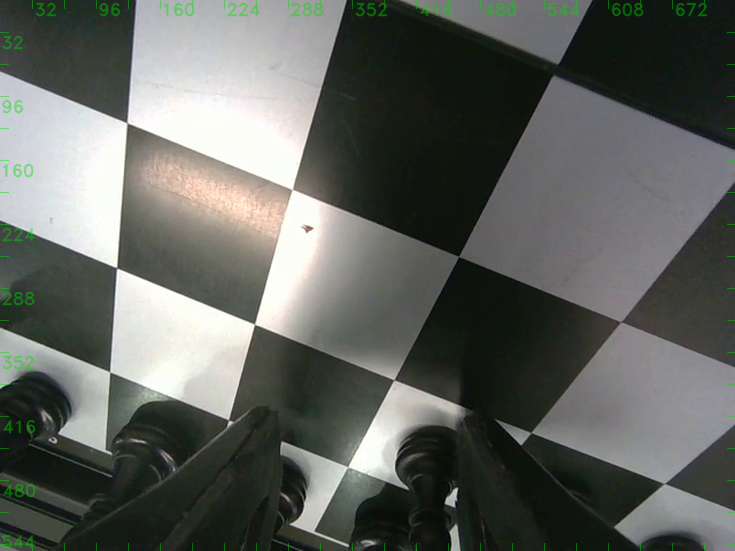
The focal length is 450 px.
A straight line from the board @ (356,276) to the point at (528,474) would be four centimetres long.
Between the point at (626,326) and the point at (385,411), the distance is five centimetres.
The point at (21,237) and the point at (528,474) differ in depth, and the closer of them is the point at (528,474).
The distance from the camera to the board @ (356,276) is eight centimetres.
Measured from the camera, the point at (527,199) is seven centimetres away.
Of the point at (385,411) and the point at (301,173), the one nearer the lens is the point at (301,173).
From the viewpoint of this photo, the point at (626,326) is eight centimetres away.
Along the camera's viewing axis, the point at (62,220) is nine centimetres out.
